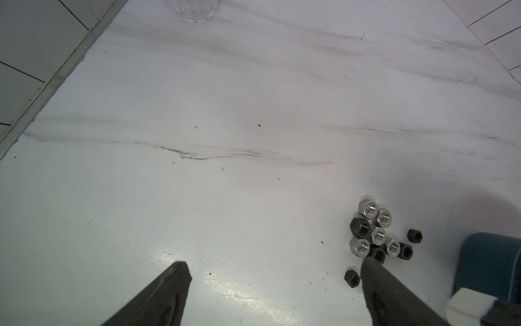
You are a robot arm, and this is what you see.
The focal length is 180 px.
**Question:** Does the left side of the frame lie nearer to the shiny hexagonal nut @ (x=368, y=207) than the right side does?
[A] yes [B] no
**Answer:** B

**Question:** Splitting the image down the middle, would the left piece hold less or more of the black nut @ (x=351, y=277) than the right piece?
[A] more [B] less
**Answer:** B

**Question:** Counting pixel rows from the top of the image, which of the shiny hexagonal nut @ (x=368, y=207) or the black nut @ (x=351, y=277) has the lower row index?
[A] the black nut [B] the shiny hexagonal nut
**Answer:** B

